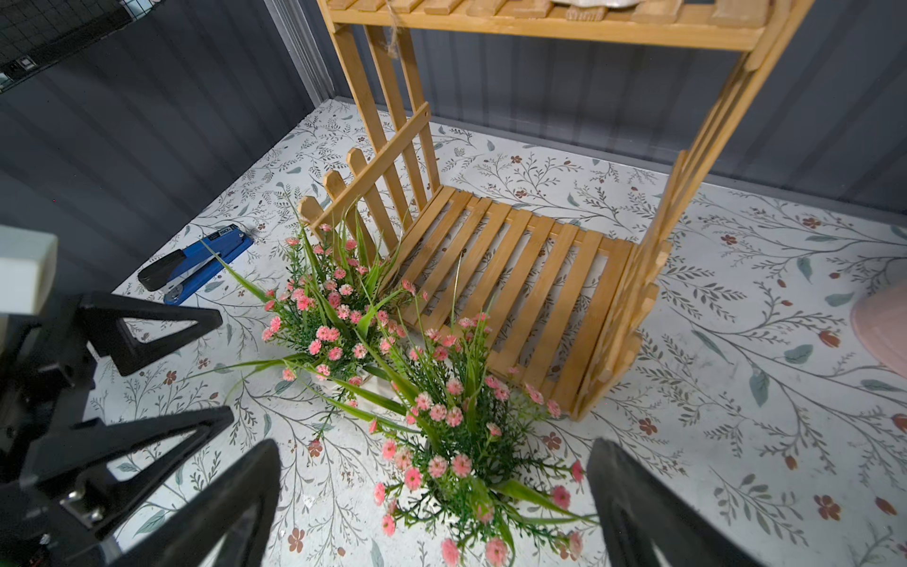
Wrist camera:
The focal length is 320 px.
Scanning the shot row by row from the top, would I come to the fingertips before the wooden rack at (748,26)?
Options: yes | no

no

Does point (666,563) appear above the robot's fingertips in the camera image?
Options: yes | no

no

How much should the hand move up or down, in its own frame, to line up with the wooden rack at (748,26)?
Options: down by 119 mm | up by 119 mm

up by 119 mm

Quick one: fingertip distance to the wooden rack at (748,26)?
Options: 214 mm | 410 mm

214 mm

